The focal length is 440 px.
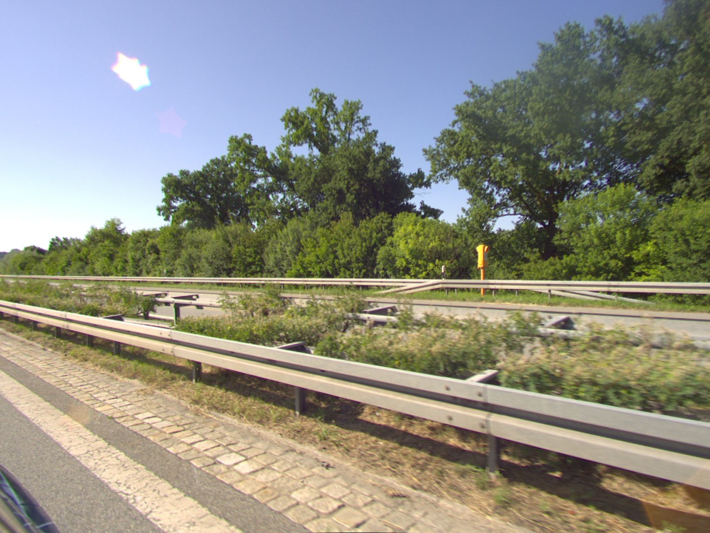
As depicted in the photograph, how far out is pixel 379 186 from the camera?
3992 cm

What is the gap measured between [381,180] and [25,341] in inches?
1283

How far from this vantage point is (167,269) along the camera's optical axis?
133 feet

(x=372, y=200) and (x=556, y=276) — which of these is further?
(x=372, y=200)

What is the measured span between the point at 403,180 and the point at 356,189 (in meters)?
5.87

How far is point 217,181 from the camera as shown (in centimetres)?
7021

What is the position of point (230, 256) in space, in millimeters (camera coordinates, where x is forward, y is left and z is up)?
(33435, 9366, 725)

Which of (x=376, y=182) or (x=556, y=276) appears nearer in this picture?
(x=556, y=276)

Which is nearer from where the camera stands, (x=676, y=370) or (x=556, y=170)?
(x=676, y=370)

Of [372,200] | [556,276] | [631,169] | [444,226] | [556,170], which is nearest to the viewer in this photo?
[556,276]

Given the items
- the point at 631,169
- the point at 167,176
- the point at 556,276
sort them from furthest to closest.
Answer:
1. the point at 167,176
2. the point at 631,169
3. the point at 556,276

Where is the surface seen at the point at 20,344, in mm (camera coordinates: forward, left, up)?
(9723, 7285, -1645)

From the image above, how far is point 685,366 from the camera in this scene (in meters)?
2.37

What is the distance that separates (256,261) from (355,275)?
9.00 m

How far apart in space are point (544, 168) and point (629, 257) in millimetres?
7576

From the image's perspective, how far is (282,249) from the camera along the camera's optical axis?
29.3 metres

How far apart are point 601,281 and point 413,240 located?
29.2ft

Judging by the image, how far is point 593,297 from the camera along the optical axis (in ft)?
49.5

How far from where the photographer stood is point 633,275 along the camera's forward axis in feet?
51.3

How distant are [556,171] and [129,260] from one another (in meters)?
39.0

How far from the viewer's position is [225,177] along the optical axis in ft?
233

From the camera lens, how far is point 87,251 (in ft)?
192

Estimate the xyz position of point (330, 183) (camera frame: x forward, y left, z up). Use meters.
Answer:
(40.53, 2.26, 7.36)
